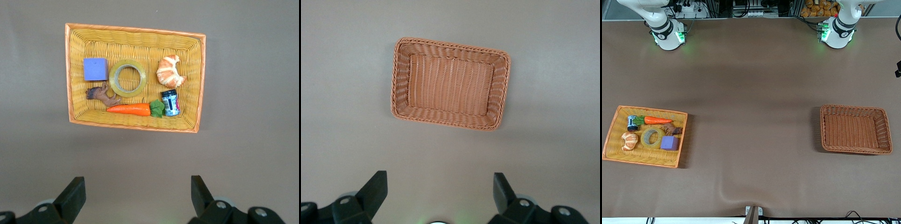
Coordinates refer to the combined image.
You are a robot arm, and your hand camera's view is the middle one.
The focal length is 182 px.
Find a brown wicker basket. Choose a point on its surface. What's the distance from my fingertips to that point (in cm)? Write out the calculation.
Where the fingertips would meet: pixel (440, 182), depth ≈ 16.4 cm
Brown wicker basket: pixel (399, 83), depth ≈ 55.9 cm
Ahead = object depth - fingertip depth = 55.9 - 16.4 = 39.5 cm
Right of the fingertips ≈ -15.2 cm
Down from the fingertips ≈ -15.6 cm
Distance = sqrt(ahead^2 + right^2 + down^2) = sqrt(39.5^2 + (-15.2)^2 + (-15.6)^2) = 45.1 cm
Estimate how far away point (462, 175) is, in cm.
66.1
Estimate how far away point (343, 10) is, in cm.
56.1
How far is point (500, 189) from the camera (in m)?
0.13
